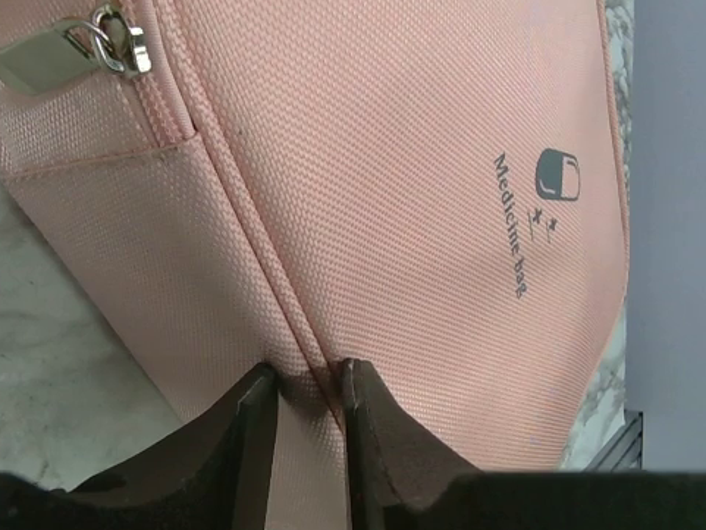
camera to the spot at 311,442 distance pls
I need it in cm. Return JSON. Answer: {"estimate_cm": 14.3}
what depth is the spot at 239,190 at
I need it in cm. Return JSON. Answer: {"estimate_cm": 11.9}
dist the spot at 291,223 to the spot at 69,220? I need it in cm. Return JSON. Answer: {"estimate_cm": 6.9}
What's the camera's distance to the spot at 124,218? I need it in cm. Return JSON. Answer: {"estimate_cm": 13.7}
